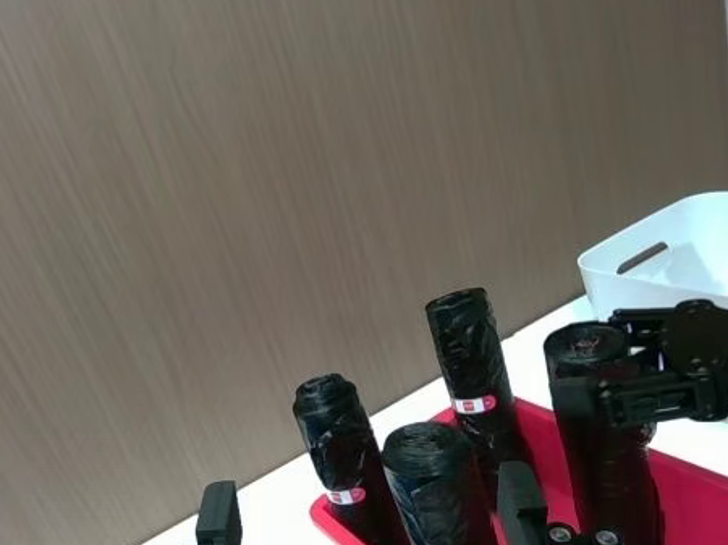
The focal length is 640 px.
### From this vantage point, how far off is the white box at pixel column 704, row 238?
~64 centimeters

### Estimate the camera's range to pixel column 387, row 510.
~41 centimeters

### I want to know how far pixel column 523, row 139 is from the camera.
~69 centimeters

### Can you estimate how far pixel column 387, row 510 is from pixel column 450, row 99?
~40 centimeters

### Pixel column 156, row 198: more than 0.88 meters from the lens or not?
no

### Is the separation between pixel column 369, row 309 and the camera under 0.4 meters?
no

